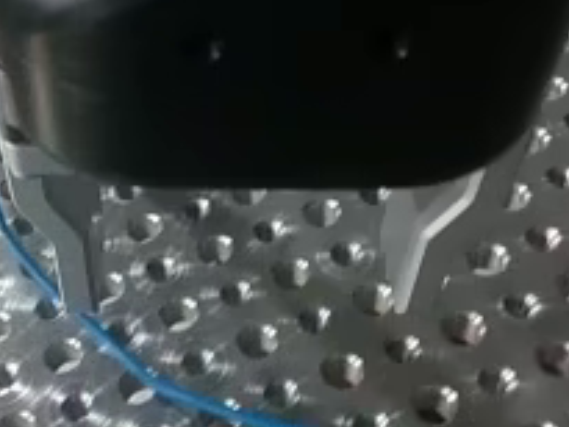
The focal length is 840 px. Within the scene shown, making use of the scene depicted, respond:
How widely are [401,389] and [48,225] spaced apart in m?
0.083

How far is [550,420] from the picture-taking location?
176mm

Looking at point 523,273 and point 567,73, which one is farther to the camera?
point 567,73

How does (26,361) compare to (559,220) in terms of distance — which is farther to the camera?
(559,220)

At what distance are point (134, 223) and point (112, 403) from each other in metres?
0.051

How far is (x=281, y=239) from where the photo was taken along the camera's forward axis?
0.207 meters

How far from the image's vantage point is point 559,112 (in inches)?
9.07

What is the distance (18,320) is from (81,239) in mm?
57

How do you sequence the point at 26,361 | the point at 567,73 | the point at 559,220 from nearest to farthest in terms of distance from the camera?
the point at 26,361
the point at 559,220
the point at 567,73

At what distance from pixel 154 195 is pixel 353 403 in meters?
0.076

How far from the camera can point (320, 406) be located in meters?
0.179

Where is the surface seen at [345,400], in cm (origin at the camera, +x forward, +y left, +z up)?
(18.0, -1.3, -4.0)

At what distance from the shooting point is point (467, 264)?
0.660 feet

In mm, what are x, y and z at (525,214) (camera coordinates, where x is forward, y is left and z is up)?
(209, -57, -1)

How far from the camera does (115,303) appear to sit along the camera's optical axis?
0.646ft

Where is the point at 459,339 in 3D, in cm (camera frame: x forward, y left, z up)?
(18.9, -3.8, -2.8)

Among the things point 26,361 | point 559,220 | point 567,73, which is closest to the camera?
point 26,361

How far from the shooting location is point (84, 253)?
152 mm

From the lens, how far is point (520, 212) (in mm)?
210

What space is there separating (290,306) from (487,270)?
1.80 inches

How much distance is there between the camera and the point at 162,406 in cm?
18.0

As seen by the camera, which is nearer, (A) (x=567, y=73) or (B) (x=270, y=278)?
(B) (x=270, y=278)

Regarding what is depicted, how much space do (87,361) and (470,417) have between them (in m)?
0.084
